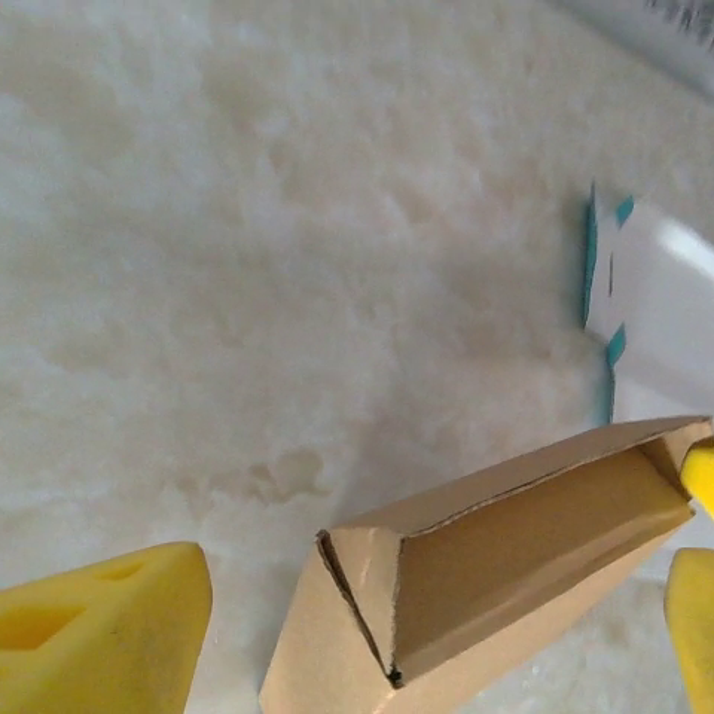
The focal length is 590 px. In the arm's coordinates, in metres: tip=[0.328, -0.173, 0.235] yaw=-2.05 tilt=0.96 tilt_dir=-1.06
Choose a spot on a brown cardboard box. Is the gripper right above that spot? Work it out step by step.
Brown cardboard box: pixel (441, 588)
Where the gripper would land: (135, 549)
Gap right in the picture ≈ 0.060 m
Gap up in the picture ≈ -0.009 m
Picture right, in the arm's axes = (cos(yaw), sin(yaw)) = (cos(-2.05), sin(-2.05)) = (-0.461, -0.887)
Picture up, in the arm's axes = (-sin(yaw), cos(yaw)) = (0.887, -0.461)
Move = gap right · picture right + gap up · picture up = 0.060 · (-0.461, -0.887) + (-0.009) · (0.887, -0.461) = (-0.036, -0.049) m
New position = tip + move = (0.328, -0.173) + (-0.036, -0.049) = (0.292, -0.222) m
Distance to move = √((-0.036)² + (-0.049)²) = 0.061 m
Lined up (within 0.02 m)? 0.061 ≥ 0.02, so no
